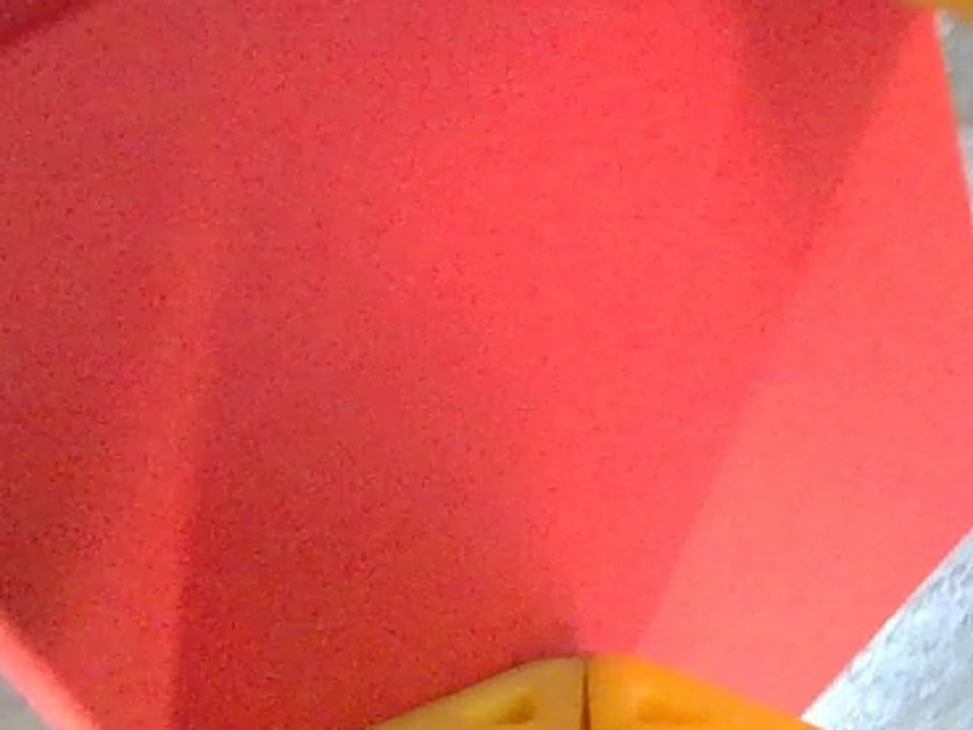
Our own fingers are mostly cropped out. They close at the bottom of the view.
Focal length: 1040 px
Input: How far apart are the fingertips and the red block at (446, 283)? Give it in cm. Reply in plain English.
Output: Straight-line range from the fingertips to the red block at (446, 283): 4.3 cm.
